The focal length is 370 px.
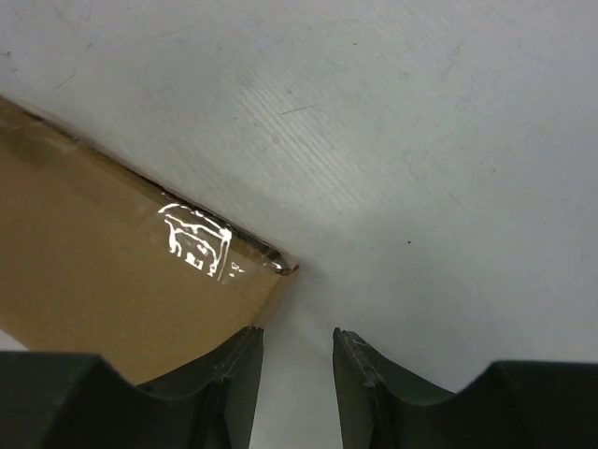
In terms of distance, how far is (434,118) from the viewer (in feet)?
0.602

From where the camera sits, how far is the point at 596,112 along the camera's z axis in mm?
171

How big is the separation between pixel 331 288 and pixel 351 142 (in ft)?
0.250

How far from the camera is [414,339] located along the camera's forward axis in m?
0.184

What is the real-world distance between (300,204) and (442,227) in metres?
0.073

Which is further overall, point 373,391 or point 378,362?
point 378,362

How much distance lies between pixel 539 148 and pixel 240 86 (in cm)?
15.5

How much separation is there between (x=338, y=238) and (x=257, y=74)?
99mm

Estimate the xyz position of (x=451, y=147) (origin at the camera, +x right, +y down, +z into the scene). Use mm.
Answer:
(77, -38, 182)

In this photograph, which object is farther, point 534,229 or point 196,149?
point 196,149

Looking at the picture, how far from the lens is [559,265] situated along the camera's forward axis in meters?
0.173

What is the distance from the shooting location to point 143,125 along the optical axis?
0.687ft

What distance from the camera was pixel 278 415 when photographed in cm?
19.6

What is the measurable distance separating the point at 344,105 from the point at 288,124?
0.102 feet

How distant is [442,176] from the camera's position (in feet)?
0.599

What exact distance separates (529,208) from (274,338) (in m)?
0.143

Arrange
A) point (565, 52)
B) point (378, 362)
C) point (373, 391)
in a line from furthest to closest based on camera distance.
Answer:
point (565, 52) > point (378, 362) > point (373, 391)

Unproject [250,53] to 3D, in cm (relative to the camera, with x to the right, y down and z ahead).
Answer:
(-2.5, -9.2, 19.9)

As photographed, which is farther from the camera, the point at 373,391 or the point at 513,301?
the point at 513,301

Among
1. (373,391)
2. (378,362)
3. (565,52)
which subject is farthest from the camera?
(565,52)

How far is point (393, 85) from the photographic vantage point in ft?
0.613

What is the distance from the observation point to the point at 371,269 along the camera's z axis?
188 mm

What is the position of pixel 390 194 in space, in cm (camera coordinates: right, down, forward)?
(4.7, -1.5, 18.7)
